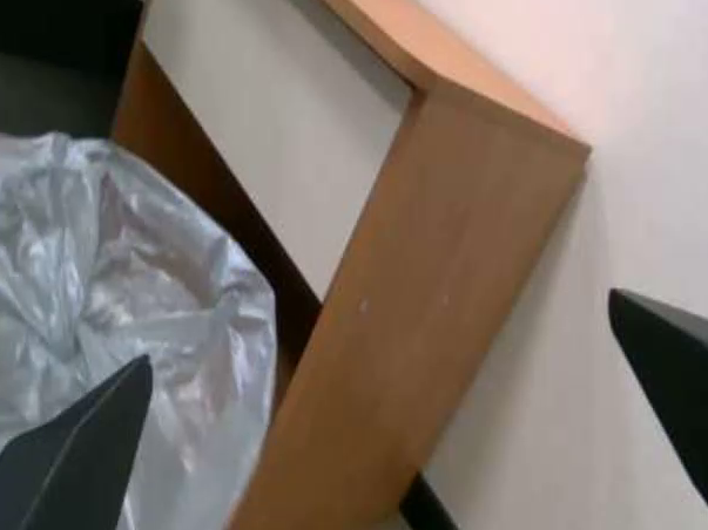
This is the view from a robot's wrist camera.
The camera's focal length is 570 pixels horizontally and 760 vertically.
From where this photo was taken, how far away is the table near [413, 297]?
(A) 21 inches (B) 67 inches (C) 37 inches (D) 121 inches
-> A
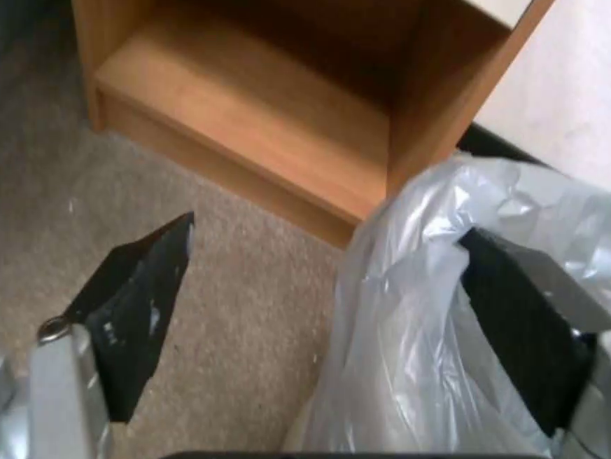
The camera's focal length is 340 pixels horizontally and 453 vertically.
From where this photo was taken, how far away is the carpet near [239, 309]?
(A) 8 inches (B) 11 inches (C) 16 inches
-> C
